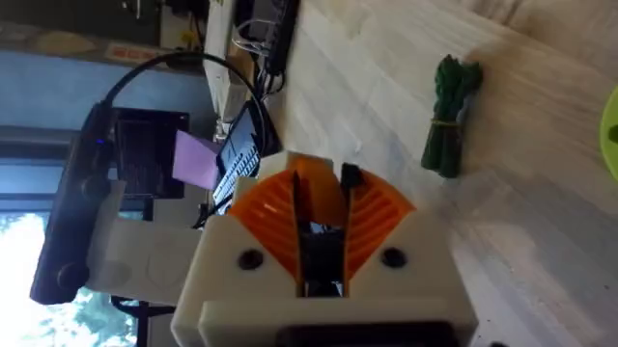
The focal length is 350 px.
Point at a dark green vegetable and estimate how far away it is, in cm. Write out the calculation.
Location: (447, 115)
Edges: (436, 171), (462, 62)
Size in the image = sqrt((462 - 436)^2 + (171 - 62)^2) = 112 px
Real size ≈ 9.4 cm
Depth = focal length * real size / size in the image = 350 * 9.4 / 112 = 29.4 cm
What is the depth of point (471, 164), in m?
0.30
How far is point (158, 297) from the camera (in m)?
0.25
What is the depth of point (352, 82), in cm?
49.2
